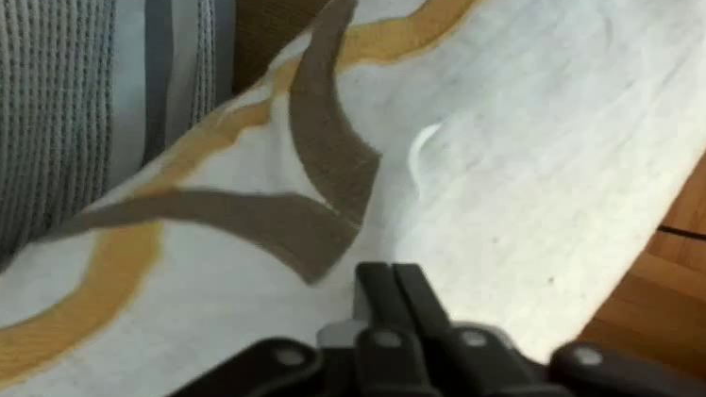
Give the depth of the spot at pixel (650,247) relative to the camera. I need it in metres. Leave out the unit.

1.470

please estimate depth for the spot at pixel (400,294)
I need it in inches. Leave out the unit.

5.9

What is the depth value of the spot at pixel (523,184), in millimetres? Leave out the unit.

204

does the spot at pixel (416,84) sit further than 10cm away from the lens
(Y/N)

Y

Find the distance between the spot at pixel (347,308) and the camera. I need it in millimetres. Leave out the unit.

177

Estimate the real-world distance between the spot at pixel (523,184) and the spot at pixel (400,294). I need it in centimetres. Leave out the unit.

7.0

